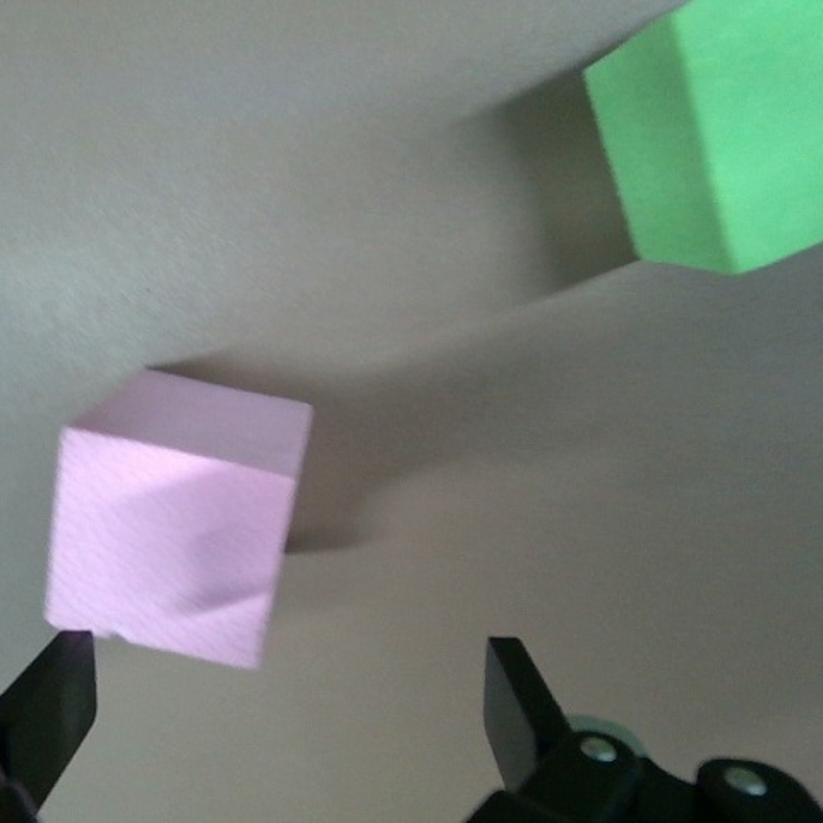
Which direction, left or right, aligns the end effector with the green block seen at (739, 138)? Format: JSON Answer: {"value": "right"}
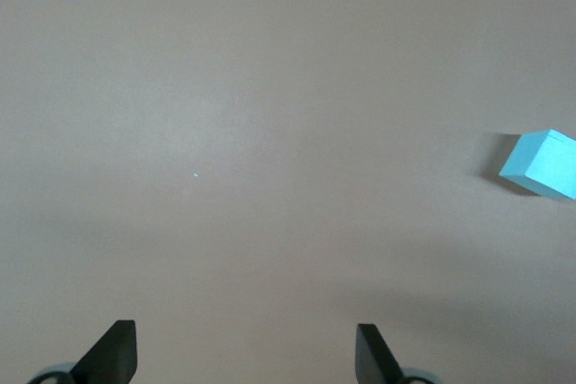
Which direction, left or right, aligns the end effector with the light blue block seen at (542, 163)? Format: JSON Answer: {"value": "right"}
